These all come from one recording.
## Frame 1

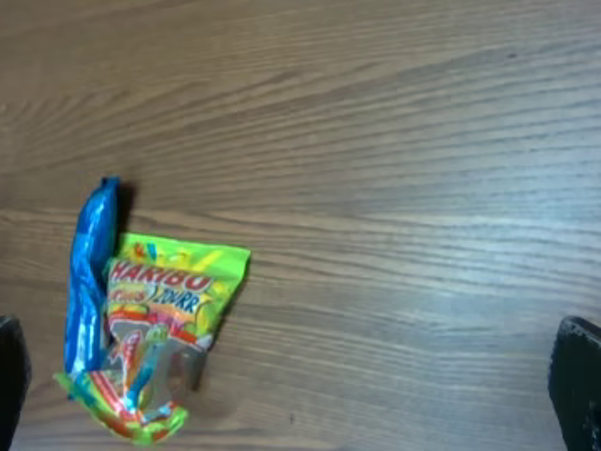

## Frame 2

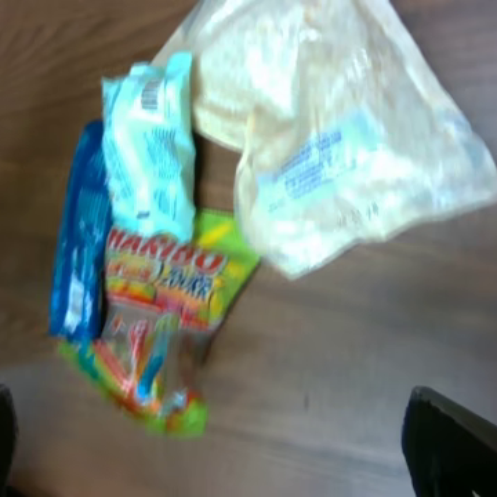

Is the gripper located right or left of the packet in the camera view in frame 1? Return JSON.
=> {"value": "right"}
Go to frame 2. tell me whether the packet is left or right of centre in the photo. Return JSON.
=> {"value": "left"}
